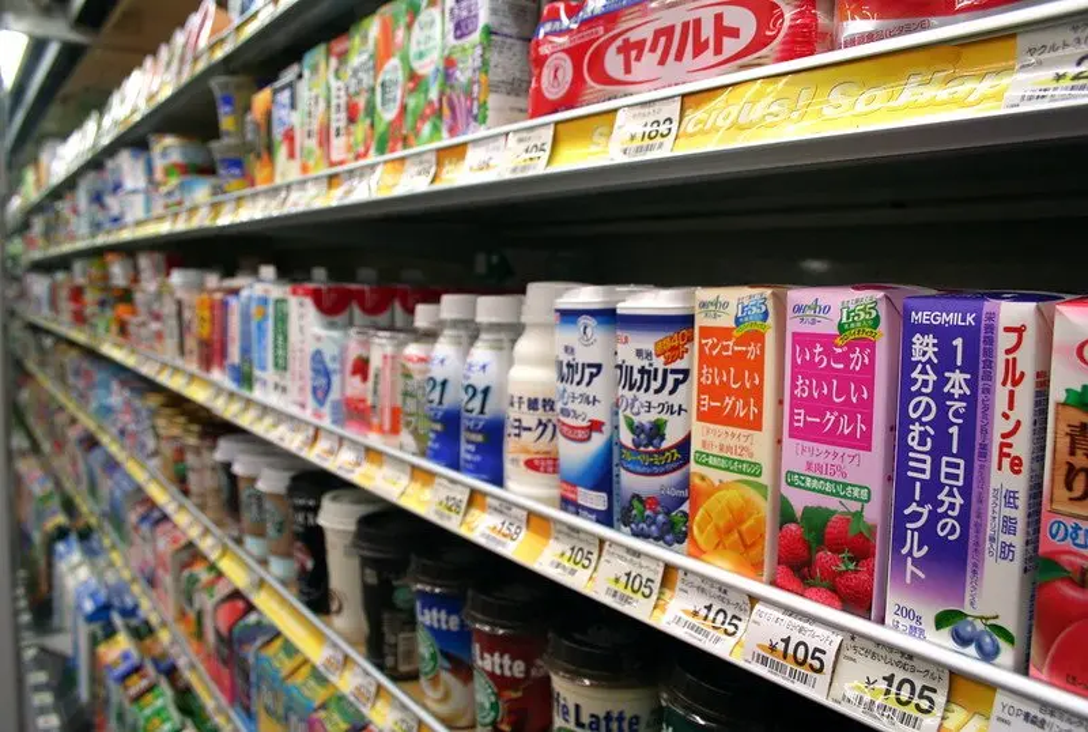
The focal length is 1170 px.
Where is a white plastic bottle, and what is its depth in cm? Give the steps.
Pixel: (533, 399)
Endpoints: (531, 497), (539, 282)
Apparent span = sqrt((539 - 531)**2 + (497 - 282)**2) = 215 px
Actual span ~ 11.7 cm
Depth = focal length * actual span / apparent span = 1170 * 11.7 / 215 = 63.7 cm
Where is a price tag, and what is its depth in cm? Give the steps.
Pixel: (792, 649)
Endpoints: (748, 622), (831, 675)
Apparent span = sqrt((831 - 748)**2 + (675 - 622)**2) = 98 px
Actual span ~ 4.0 cm
Depth = focal length * actual span / apparent span = 1170 * 4.0 / 98 = 47.8 cm
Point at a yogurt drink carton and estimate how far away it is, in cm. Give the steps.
Pixel: (969, 470)
Endpoints: (963, 652), (979, 293)
Apparent span = sqrt((979 - 963)**2 + (652 - 293)**2) = 359 px
Actual span ~ 13.3 cm
Depth = focal length * actual span / apparent span = 1170 * 13.3 / 359 = 43.3 cm
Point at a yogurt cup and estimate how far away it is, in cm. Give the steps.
Pixel: (346, 558)
Endpoints: (344, 489), (348, 641)
Apparent span = sqrt((348 - 344)**2 + (641 - 489)**2) = 152 px
Actual span ~ 11.3 cm
Depth = focal length * actual span / apparent span = 1170 * 11.3 / 152 = 87.0 cm
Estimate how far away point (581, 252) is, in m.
0.997
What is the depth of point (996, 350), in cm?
42.6
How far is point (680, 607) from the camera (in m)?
0.517
